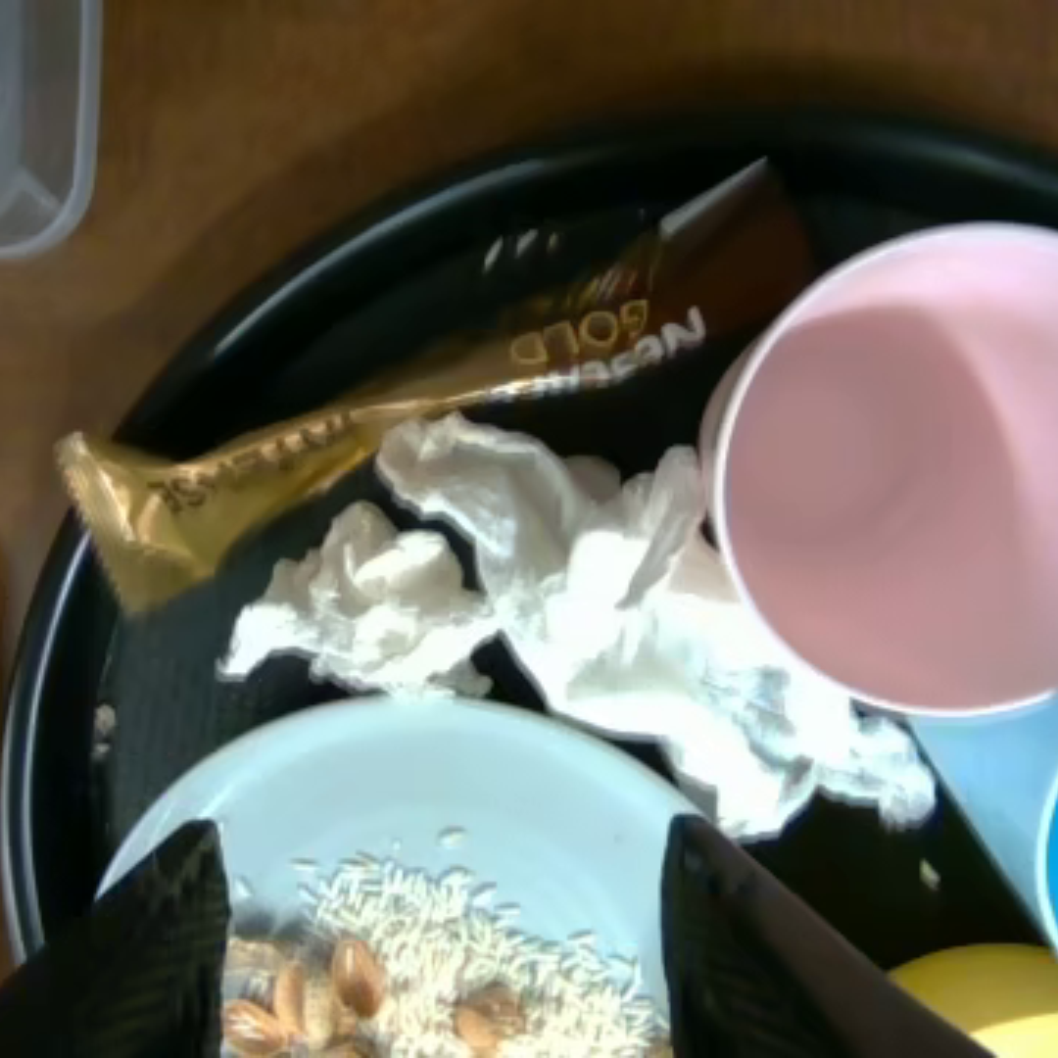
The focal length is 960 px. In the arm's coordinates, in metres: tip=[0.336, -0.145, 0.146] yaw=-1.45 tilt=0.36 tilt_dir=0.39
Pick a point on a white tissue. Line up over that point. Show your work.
White tissue: at (539, 603)
Spot straight below the gripper: (500, 631)
Offset right in the image ≈ 0.009 m
Offset up in the image ≈ 0.007 m
Image right, in the arm's axes = (cos(yaw), sin(yaw)) = (cos(-1.45), sin(-1.45)) = (0.121, -0.993)
Image up, in the arm's axes = (-sin(yaw), cos(yaw)) = (0.993, 0.121)
Move = offset right * image right + offset up * image up = 0.009 * (0.121, -0.993) + 0.007 * (0.993, 0.121) = (0.008, -0.008) m
Goal = tip + move = (0.336, -0.145) + (0.008, -0.008) = (0.344, -0.153) m
Length of the move = sqrt(0.008^2 + (-0.008)^2) = 0.011 m
Lined up before moving (within 0.02 m)? 0.011 < 0.02, so yes
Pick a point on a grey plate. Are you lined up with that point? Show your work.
Grey plate: at (392, 809)
Spot straight below the gripper: (500, 631)
Offset right in the image ≈ -0.029 m
Offset up in the image ≈ -0.055 m
Image right, in the arm's axes = (cos(yaw), sin(yaw)) = (cos(-1.45), sin(-1.45)) = (0.121, -0.993)
Image up, in the arm's axes = (-sin(yaw), cos(yaw)) = (0.993, 0.121)
Move = offset right * image right + offset up * image up = -0.029 * (0.121, -0.993) + (-0.055) * (0.993, 0.121) = (-0.058, 0.022) m
Goal = tip + move = (0.336, -0.145) + (-0.058, 0.022) = (0.278, -0.123) m
Length of the move = sqrt((-0.058)^2 + 0.022^2) = 0.062 m
Lined up (within 0.02 m)? 0.062 >= 0.02, so no
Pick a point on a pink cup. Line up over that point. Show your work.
Pink cup: at (971, 471)
Spot straight below the gripper: (500, 631)
Offset right in the image ≈ 0.100 m
Offset up in the image ≈ 0.036 m
Image right, in the arm's axes = (cos(yaw), sin(yaw)) = (cos(-1.45), sin(-1.45)) = (0.121, -0.993)
Image up, in the arm's axes = (-sin(yaw), cos(yaw)) = (0.993, 0.121)
Move = offset right * image right + offset up * image up = 0.100 * (0.121, -0.993) + 0.036 * (0.993, 0.121) = (0.048, -0.095) m
Goal = tip + move = (0.336, -0.145) + (0.048, -0.095) = (0.384, -0.240) m
Length of the move = sqrt(0.048^2 + (-0.095)^2) = 0.106 m
Lined up before moving (within 0.02 m)? 0.106 >= 0.02, so no
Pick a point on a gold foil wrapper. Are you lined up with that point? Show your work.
Gold foil wrapper: at (392, 412)
Spot straight below the gripper: (500, 631)
Offset right in the image ≈ -0.022 m
Offset up in the image ≈ 0.047 m
Image right, in the arm's axes = (cos(yaw), sin(yaw)) = (cos(-1.45), sin(-1.45)) = (0.121, -0.993)
Image up, in the arm's axes = (-sin(yaw), cos(yaw)) = (0.993, 0.121)
Move = offset right * image right + offset up * image up = -0.022 * (0.121, -0.993) + 0.047 * (0.993, 0.121) = (0.044, 0.028) m
Goal = tip + move = (0.336, -0.145) + (0.044, 0.028) = (0.380, -0.117) m
Length of the move = sqrt(0.044^2 + 0.028^2) = 0.052 m
Lined up (within 0.02 m)? 0.052 >= 0.02, so no
